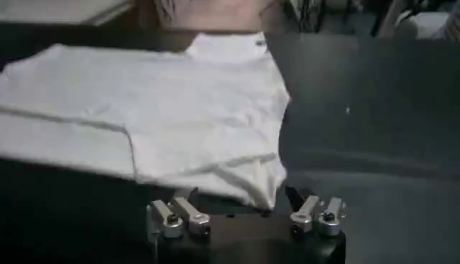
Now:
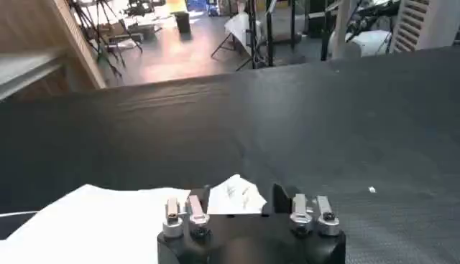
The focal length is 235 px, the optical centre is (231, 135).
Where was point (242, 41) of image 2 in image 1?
[294, 3]
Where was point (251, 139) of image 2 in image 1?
[286, 77]
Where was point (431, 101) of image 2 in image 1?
[414, 75]
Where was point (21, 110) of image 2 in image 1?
[127, 35]
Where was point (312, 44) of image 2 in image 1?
[368, 17]
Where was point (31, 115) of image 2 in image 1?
[135, 39]
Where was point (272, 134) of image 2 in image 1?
[299, 76]
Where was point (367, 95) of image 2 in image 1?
[373, 64]
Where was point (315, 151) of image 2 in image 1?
[323, 89]
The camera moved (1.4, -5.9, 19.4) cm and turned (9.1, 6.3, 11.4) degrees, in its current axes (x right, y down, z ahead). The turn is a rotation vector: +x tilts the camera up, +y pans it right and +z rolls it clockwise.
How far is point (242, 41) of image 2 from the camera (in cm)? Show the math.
Match in image 1: (294, 3)
Lens distortion: small
Without the rotation = (294, 3) rotated by (-9.1, -6.3, -11.4) degrees = (242, 44)
Parallax in y = 44 − 41 = 3 px, too small to triangulate
Estimated depth ≈ 325.4 cm
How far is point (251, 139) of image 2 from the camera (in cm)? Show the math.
Match in image 1: (286, 77)
Lens distortion: small
Without the rotation = (286, 77) rotated by (-9.1, -6.3, -11.4) degrees = (250, 109)
Parallax in y = 109 − 139 = -30 px
Pixels from centre = 109 − 135 = -26 px
Depth = (focal length × move down − pixels from centre × move ahead) / parallax = (235 × (-5.9) − (-26) × 19.4) / (-30) = (-1386.5 − (-504.4)) / (-30) = -882.1 / (-30) = 29.4 cm
